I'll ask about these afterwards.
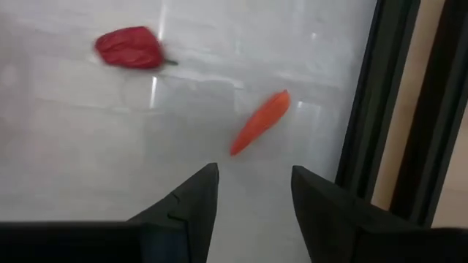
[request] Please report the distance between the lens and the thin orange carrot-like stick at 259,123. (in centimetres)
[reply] 16.3
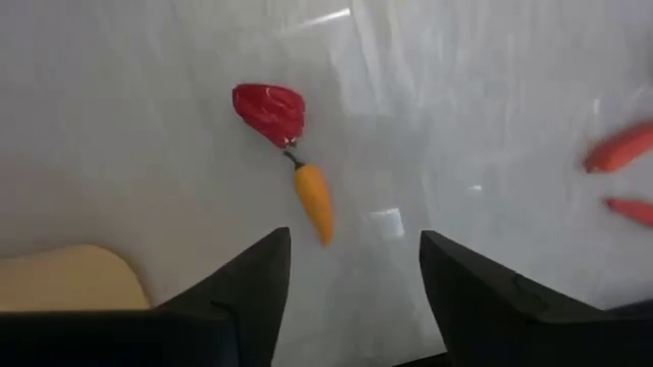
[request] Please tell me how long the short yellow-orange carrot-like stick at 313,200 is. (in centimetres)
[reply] 5.1
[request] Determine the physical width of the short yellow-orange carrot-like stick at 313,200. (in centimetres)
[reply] 1.7
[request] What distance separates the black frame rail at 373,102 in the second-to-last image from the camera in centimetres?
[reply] 16.5
